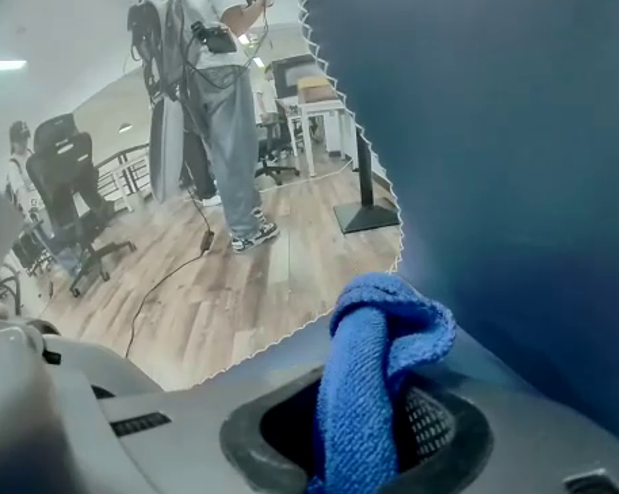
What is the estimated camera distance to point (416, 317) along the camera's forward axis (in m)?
0.08

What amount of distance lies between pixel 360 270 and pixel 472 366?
752 mm

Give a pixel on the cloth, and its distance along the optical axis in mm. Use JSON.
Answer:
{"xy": [381, 349], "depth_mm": 70}

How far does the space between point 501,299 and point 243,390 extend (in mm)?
182

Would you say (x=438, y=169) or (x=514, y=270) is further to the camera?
(x=438, y=169)

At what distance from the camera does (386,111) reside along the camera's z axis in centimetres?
10.1

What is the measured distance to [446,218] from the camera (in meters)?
0.11

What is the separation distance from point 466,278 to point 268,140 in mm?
3048

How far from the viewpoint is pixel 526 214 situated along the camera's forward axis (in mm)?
60

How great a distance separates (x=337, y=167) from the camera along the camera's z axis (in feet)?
7.35

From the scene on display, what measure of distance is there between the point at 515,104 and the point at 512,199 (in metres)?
0.04

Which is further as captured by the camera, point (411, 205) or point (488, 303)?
point (411, 205)

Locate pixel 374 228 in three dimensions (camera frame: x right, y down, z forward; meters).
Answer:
(0.354, -0.108, 1.084)

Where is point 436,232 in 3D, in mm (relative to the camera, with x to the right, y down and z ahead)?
(83, -11, 117)

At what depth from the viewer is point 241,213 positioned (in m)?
1.08

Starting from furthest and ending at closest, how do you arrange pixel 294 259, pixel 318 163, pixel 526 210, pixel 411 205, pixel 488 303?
pixel 318 163 → pixel 294 259 → pixel 411 205 → pixel 488 303 → pixel 526 210

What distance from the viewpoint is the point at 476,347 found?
0.336 ft

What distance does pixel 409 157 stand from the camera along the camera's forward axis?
4.32 inches
